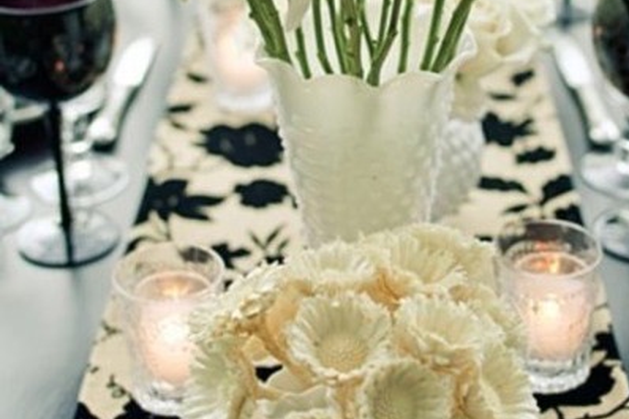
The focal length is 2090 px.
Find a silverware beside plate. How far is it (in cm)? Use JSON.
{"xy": [585, 90], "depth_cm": 153.9}
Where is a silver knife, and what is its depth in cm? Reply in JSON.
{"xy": [122, 90], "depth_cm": 154.4}
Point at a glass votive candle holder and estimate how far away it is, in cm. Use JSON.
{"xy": [552, 298], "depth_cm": 118.6}
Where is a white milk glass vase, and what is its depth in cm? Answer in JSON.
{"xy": [362, 146], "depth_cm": 113.1}
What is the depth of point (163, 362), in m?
1.175
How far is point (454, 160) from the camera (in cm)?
130.5
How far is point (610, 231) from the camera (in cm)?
135.6
